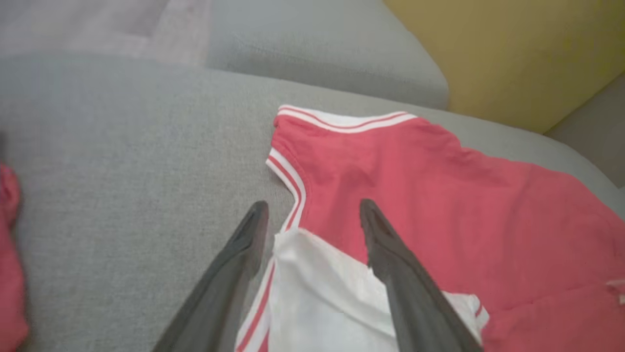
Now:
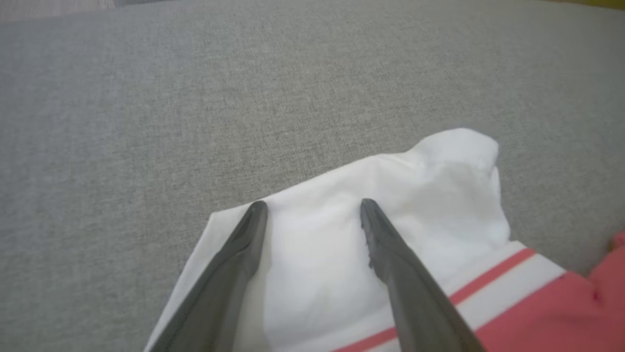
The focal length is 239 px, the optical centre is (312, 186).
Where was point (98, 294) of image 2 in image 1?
[251, 170]
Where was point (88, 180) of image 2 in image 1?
[246, 132]
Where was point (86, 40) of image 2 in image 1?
[238, 82]
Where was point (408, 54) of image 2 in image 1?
hidden
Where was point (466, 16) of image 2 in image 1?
[418, 114]
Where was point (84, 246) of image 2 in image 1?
[245, 153]
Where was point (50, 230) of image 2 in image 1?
[229, 144]
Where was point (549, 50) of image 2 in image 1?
[462, 135]
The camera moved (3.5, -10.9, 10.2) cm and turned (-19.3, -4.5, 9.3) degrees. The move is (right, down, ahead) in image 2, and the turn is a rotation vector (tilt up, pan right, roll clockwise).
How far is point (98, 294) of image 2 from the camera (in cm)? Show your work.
In image 1: (251, 170)
Lens distortion: too large to triangulate
Depth by eye ~ 8.2 cm
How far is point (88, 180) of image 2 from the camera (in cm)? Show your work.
In image 1: (246, 132)
Lens distortion: too large to triangulate
Depth by eye ~ 9.5 cm
